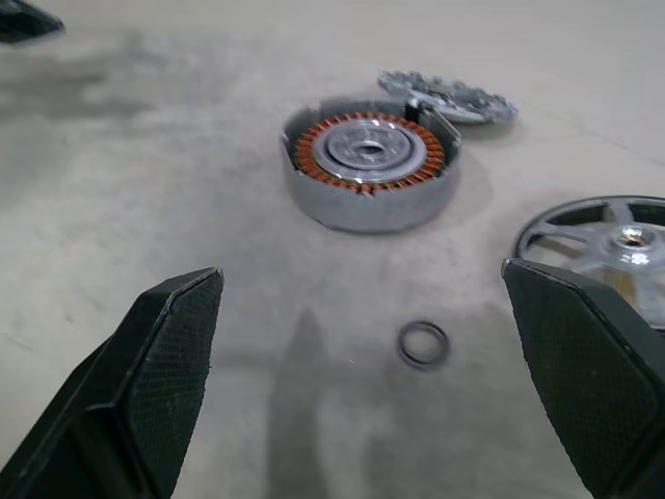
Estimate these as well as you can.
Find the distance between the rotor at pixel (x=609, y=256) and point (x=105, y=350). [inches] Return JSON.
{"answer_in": 7}
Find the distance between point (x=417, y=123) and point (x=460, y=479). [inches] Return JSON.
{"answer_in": 8}
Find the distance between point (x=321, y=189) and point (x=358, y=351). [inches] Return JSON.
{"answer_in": 3}
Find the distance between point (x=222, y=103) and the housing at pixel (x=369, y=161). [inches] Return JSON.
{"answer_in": 6}
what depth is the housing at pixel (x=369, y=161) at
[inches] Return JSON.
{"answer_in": 9}
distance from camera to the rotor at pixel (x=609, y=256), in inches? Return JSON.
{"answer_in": 7}
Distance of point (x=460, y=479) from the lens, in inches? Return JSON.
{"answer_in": 5}
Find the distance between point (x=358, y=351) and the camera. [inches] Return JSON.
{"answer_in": 6}
